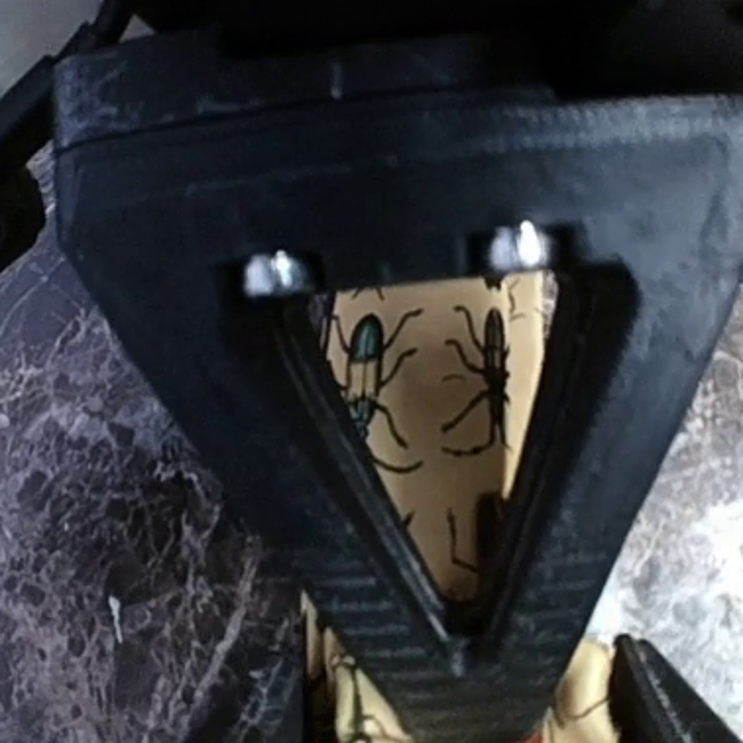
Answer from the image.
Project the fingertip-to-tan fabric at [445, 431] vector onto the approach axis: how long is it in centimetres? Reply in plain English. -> 3 centimetres.
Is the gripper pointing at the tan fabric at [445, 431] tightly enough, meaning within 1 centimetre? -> no
